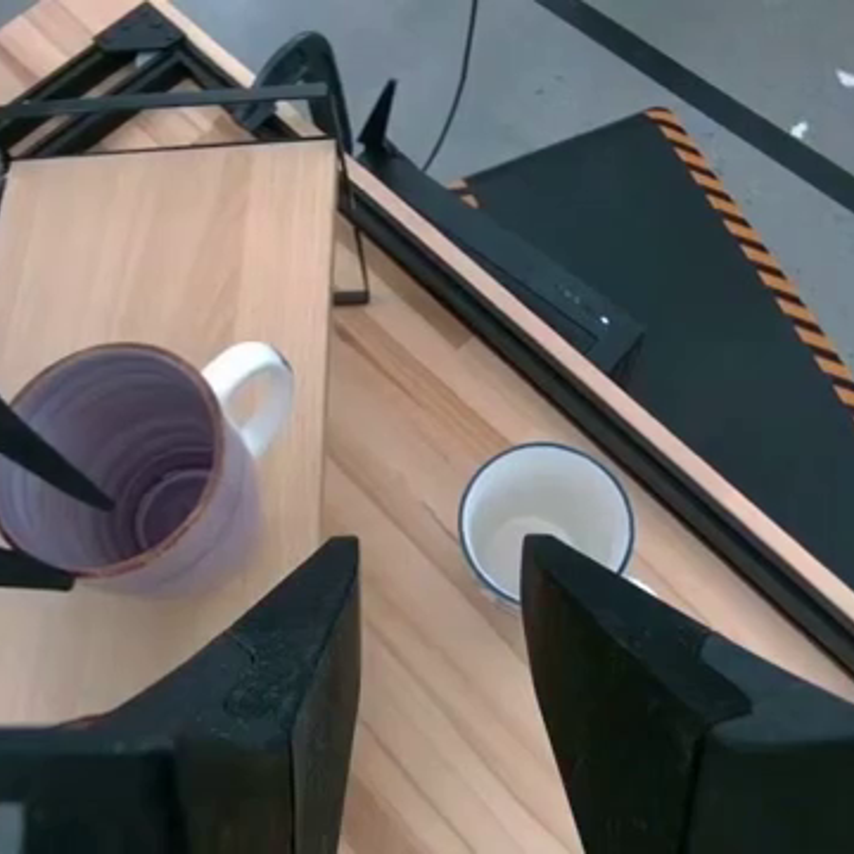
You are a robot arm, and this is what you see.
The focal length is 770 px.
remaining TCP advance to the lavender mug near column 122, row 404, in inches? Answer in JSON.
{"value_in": 7}
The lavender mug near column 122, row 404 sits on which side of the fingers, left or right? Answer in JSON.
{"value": "left"}
